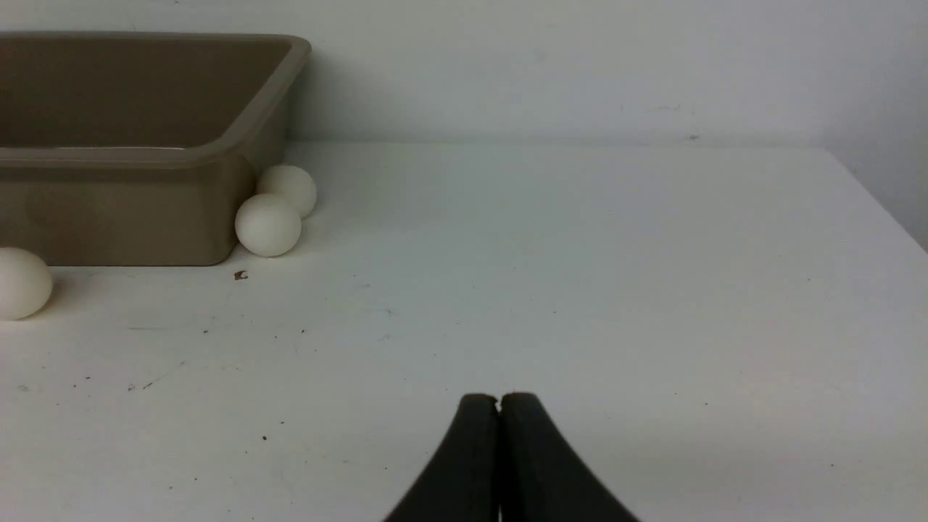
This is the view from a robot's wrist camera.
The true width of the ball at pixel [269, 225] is 4.0 centimetres.
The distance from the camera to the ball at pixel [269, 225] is 41.3 centimetres.
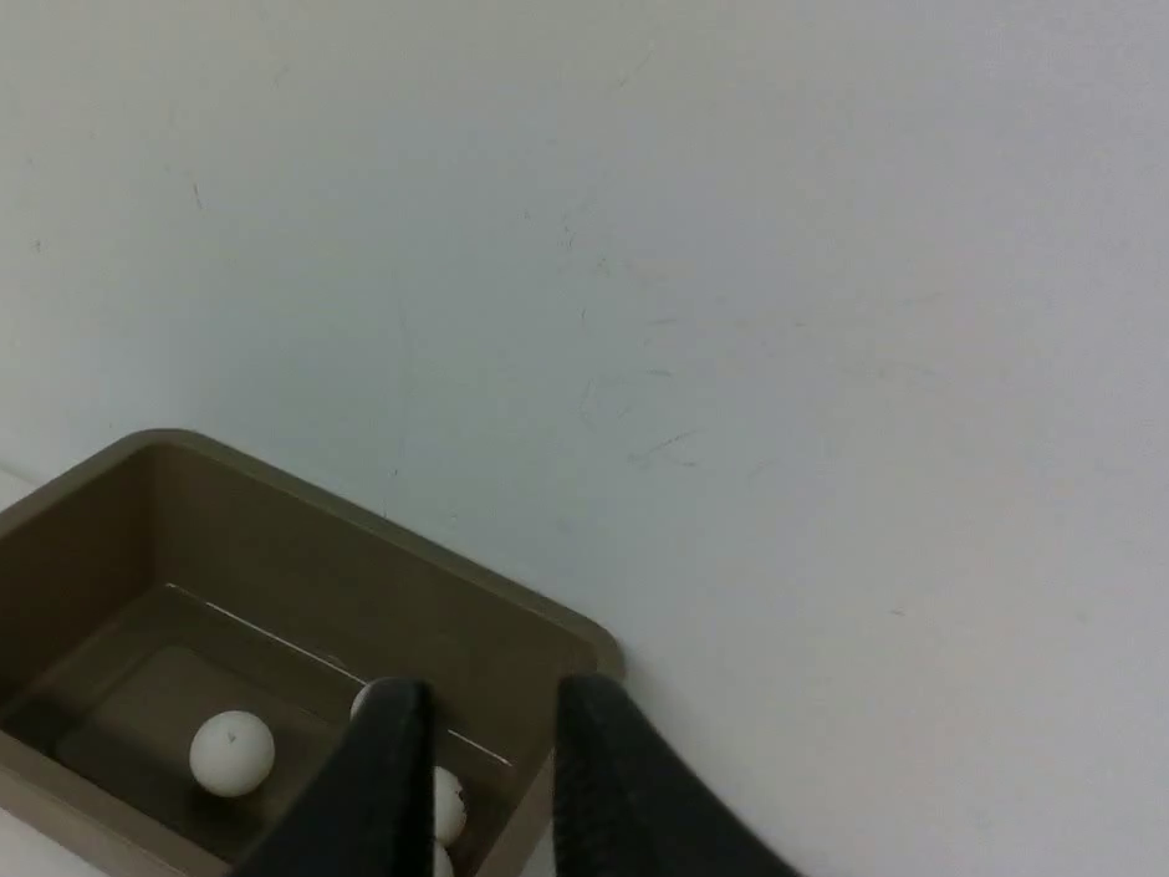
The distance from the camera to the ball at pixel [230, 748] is 54.6 centimetres.
